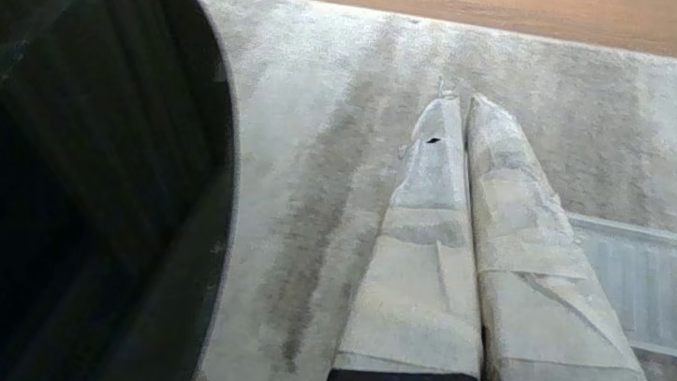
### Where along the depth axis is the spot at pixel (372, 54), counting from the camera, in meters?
1.094 m.

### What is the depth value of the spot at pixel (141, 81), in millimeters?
444 mm.

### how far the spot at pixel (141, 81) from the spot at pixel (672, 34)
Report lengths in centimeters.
105.2 cm.

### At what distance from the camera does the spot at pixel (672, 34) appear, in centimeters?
109.7 cm.

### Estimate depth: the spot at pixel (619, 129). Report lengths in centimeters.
94.9 cm.

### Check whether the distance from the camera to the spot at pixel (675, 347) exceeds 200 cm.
Nope.

